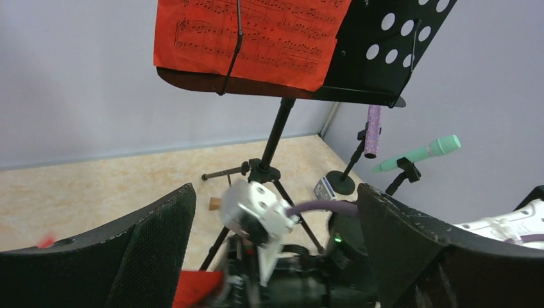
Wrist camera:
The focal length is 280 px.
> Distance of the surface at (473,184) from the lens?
That's 80.3 cm.
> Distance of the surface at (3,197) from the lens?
That's 59.2 cm.
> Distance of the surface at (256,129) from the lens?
That's 104.1 cm.
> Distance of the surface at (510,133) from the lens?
That's 72.0 cm.
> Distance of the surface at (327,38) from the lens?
That's 33.9 cm.
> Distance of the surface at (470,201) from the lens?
That's 81.4 cm.
